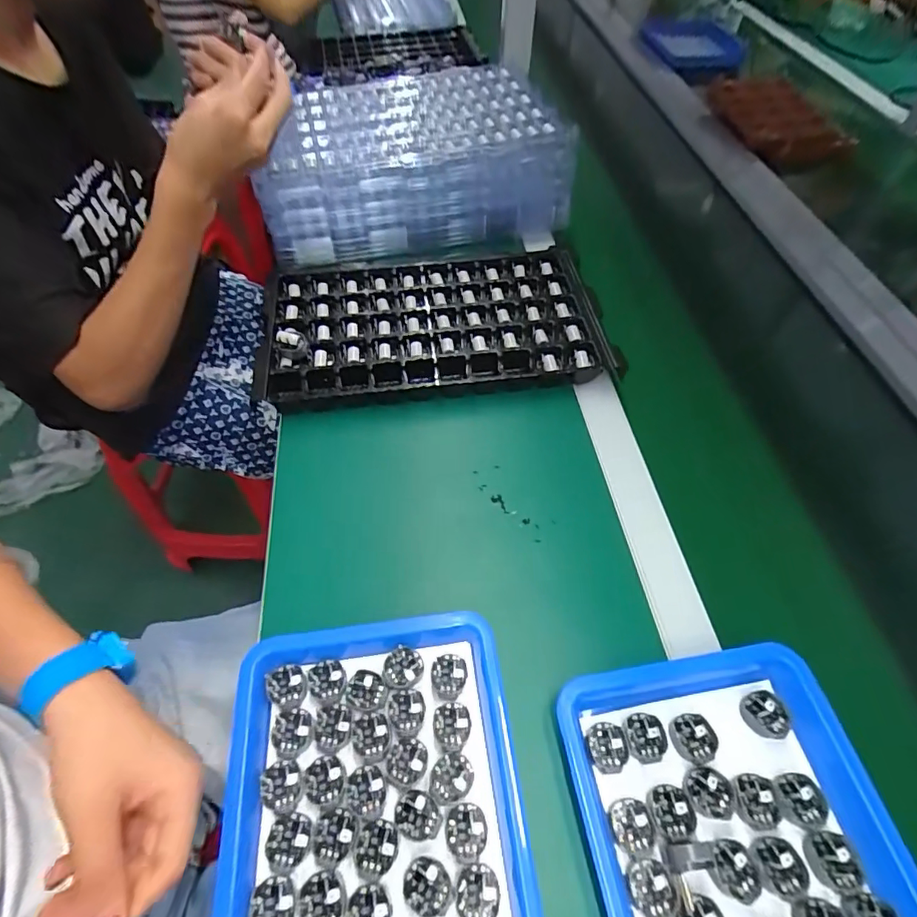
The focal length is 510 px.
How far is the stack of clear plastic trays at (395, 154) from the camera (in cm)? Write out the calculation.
Edge pixels: (254, 183), (578, 138)
Actual size: about 41.8 cm
Size in the image = sqrt((578 - 254)^2 + (183 - 138)^2) = 327 px
Distance from the camera = focal length * actual size / size in the image = 510 * 41.8 / 327 = 65.2 cm
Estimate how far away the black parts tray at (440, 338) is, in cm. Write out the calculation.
Edge pixels: (255, 390), (622, 355)
Actual size: about 40.1 cm
Size in the image = sqrt((622 - 255)^2 + (390 - 355)^2) = 369 px
Distance from the camera = focal length * actual size / size in the image = 510 * 40.1 / 369 = 55.4 cm
